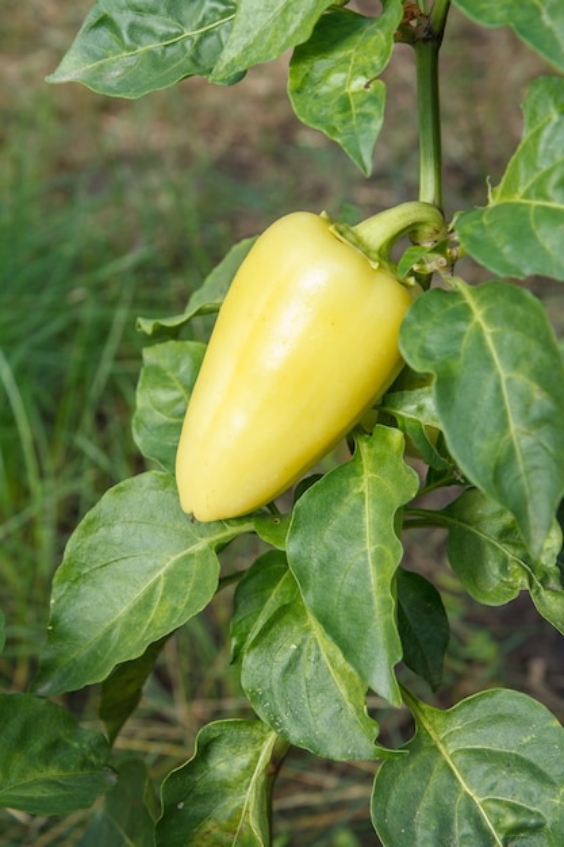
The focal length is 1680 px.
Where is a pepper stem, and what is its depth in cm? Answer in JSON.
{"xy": [401, 226], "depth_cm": 59.4}
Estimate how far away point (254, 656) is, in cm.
62.9
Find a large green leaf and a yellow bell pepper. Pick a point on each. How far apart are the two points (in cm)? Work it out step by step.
Large green leaf: at (357, 556), depth ≈ 58.0 cm
Yellow bell pepper: at (287, 367), depth ≈ 57.4 cm
Offset across the image ≈ 6.9 cm
Depth offset = 58.0 - 57.4 = 0.6 cm
Total distance = sqrt(offset across the image^2 + depth offset^2) = sqrt(6.9^2 + 0.6^2) = 6.9 cm
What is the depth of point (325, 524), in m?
0.591
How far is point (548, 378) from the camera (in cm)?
52.9
